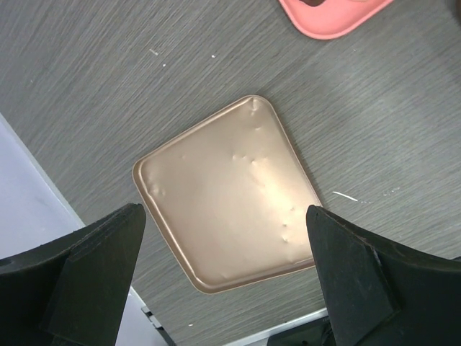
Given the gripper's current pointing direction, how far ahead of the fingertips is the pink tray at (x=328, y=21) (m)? 0.166 metres
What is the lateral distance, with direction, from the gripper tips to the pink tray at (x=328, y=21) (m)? right: 0.086 metres
